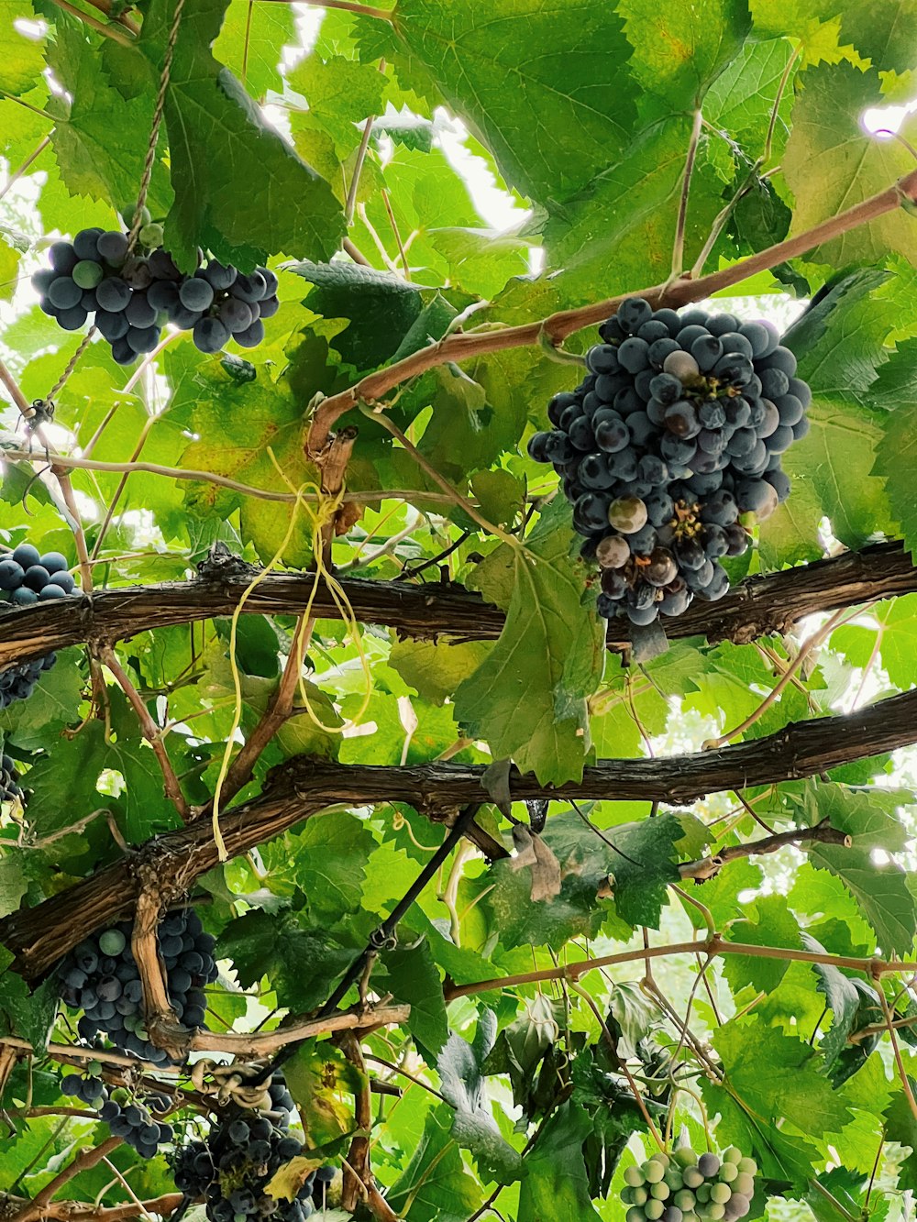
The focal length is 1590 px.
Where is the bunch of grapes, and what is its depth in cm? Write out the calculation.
Location: (673, 450)
Opposite edges: (631, 621), (712, 315)
Size in the image = √((712 - 631)² + (621 - 315)²) = 317 px
Actual size ≈ 14.9 cm
Distance from the camera = focal length · actual size / size in the image = 1590 · 14.9 / 317 = 74.7 cm
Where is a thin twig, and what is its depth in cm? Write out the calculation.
Location: (149, 732)
Opposite edges: (108, 646), (190, 819)
Size in the image = √((190 - 108)² + (819 - 646)²) = 191 px
Actual size ≈ 12.7 cm
Distance from the camera = focal length · actual size / size in the image = 1590 · 12.7 / 191 = 105.7 cm
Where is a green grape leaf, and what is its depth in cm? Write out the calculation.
Location: (538, 661)
Opposite edges: (526, 771), (560, 505)
Size in the image = √((560 - 526)² + (771 - 505)²) = 268 px
Actual size ≈ 15.5 cm
Distance from the camera = focal length · actual size / size in the image = 1590 · 15.5 / 268 = 92.0 cm
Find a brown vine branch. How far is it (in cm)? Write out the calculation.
Location: (763, 848)
Opposite edges: (679, 870), (844, 832)
Size in the image = √((844 - 679)² + (870 - 832)²) = 169 px
Actual size ≈ 11.4 cm
Distance from the camera = focal length · actual size / size in the image = 1590 · 11.4 / 169 = 107.3 cm
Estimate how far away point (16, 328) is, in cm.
123.0
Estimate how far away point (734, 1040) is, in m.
1.177
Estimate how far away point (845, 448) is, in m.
0.909
